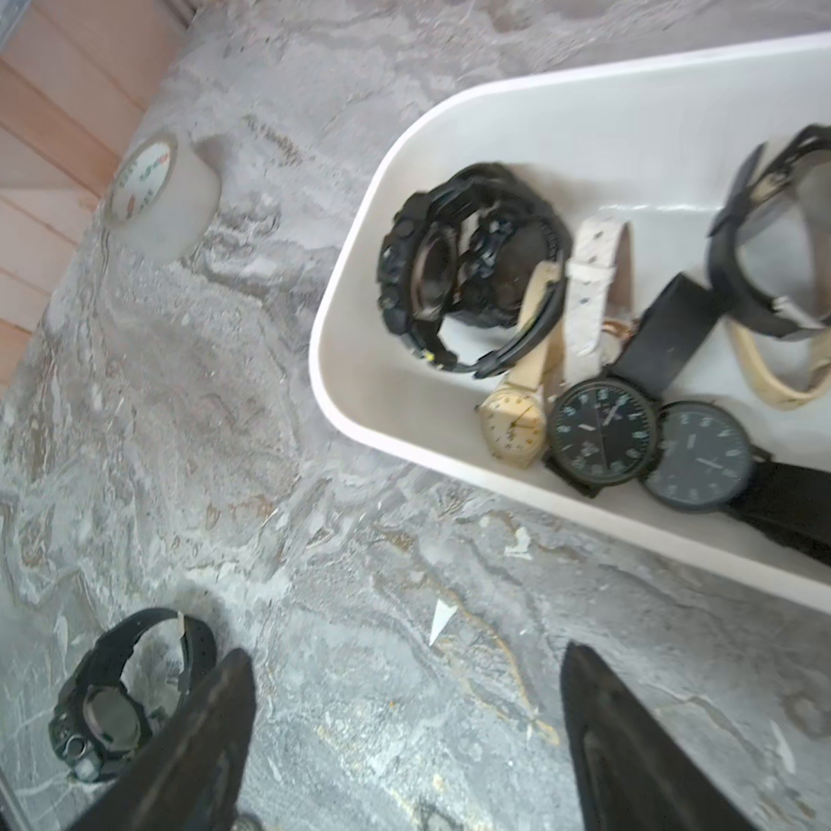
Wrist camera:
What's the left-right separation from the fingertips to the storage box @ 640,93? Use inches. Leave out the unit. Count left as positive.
-3.5

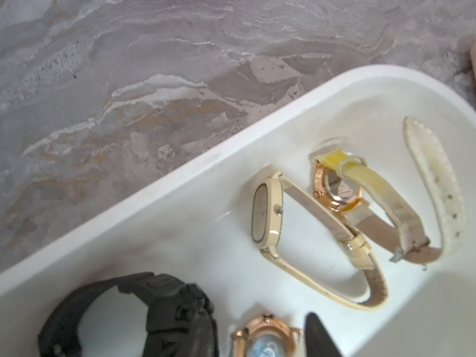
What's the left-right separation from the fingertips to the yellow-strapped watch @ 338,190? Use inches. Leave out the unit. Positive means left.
-1.8

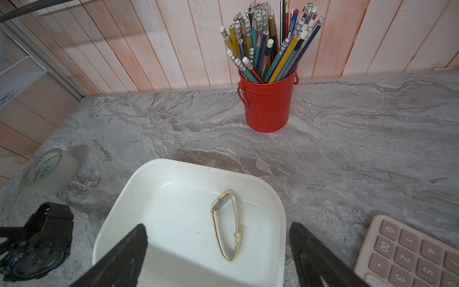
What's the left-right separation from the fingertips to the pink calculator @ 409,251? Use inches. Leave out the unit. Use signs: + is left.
-8.6

